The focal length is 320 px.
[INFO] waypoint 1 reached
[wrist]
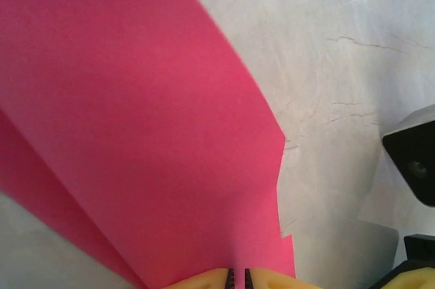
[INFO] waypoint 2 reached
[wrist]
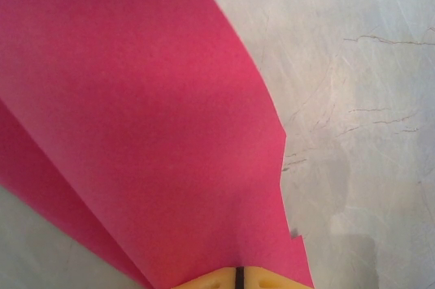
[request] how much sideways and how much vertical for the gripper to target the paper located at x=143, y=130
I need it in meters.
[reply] 0.023 meters left and 0.046 meters up should do it.
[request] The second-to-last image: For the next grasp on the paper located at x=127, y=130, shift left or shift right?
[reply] Should be left.
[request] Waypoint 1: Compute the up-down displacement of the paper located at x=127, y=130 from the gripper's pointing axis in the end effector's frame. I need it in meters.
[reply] Offset is 0.047 meters up.
